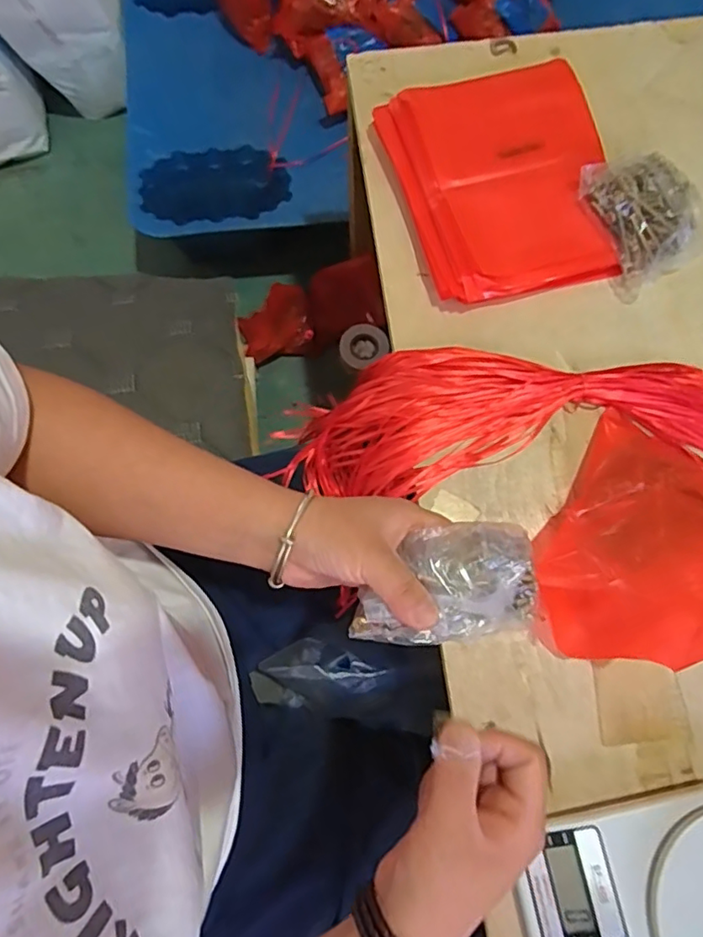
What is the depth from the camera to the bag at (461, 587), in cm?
34.1
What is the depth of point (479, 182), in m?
0.506
